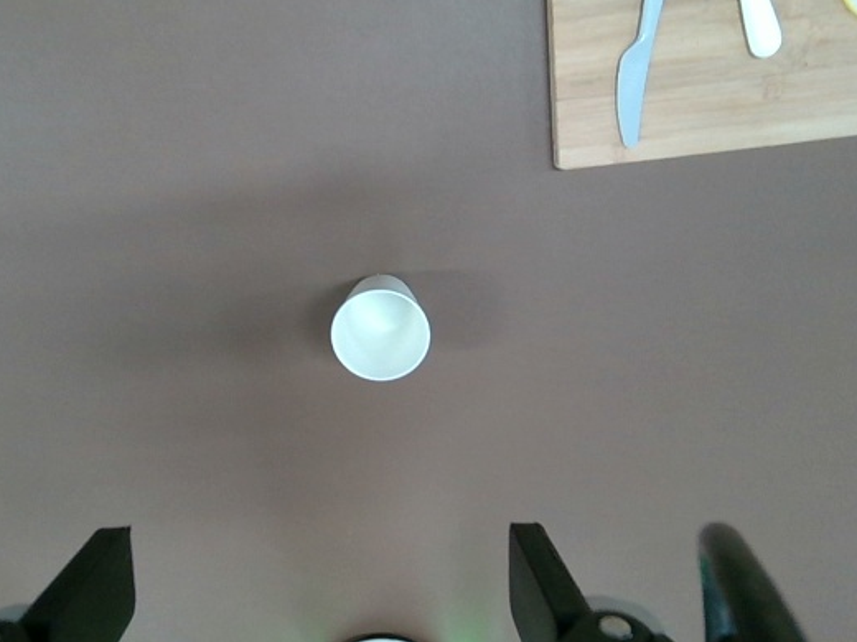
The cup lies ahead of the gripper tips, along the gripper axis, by sixteen inches.
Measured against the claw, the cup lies right.
